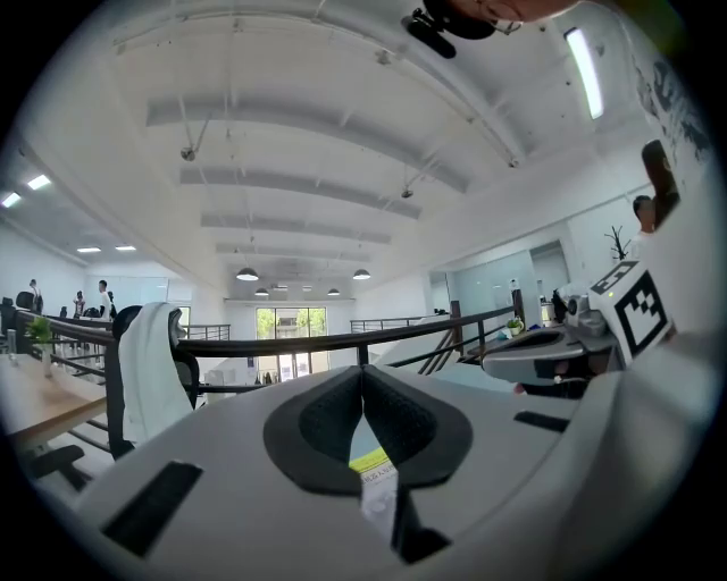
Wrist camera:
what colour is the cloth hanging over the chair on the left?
the cloth is white.
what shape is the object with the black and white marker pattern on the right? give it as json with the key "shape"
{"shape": "cube"}
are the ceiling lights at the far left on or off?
switched on
Distance of the white ribbed ceiling at (340, 137) from the lens in feet? Number only.
6.4
